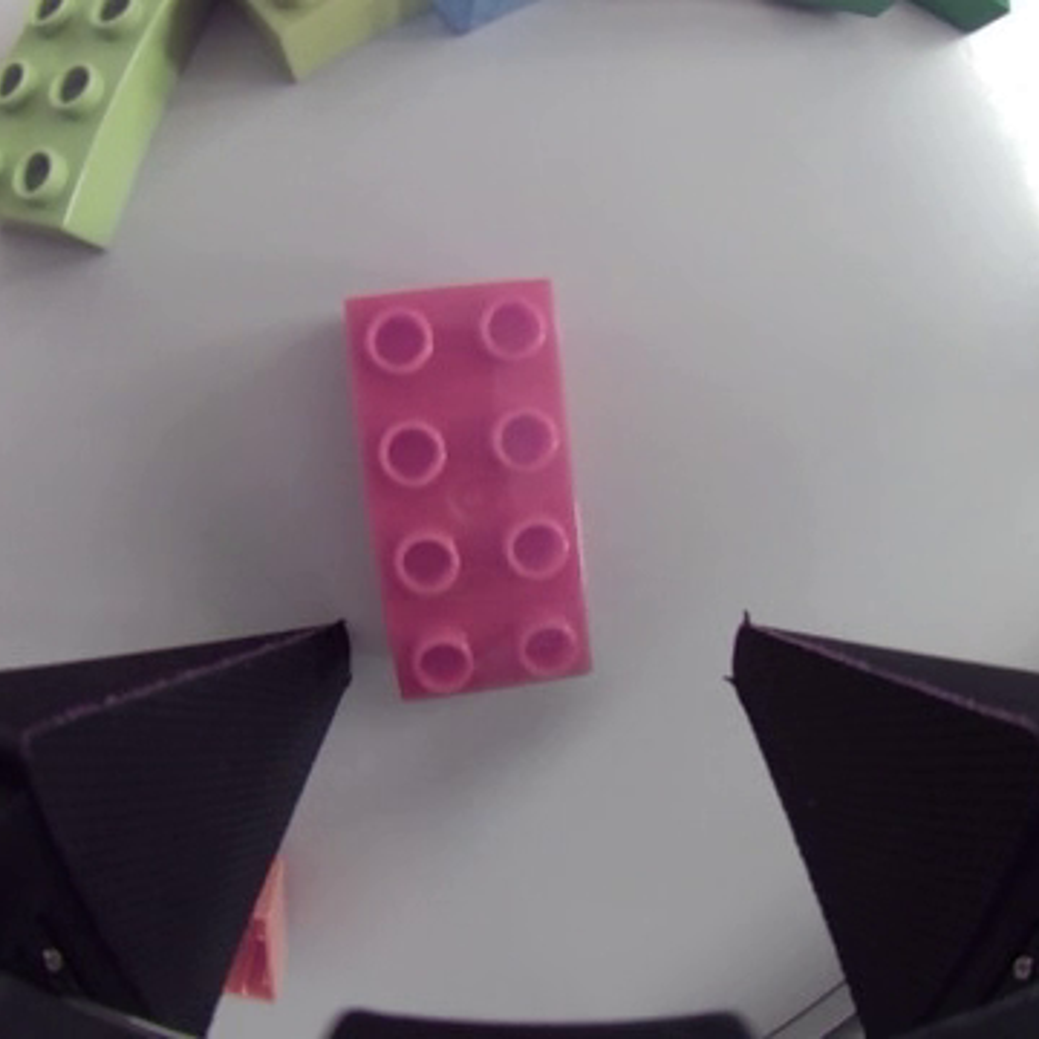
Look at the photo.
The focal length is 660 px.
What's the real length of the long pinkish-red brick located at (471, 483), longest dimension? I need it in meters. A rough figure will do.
0.06 m
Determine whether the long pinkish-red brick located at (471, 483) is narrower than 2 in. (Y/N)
Y
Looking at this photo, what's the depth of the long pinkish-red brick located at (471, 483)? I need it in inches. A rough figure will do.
4 in
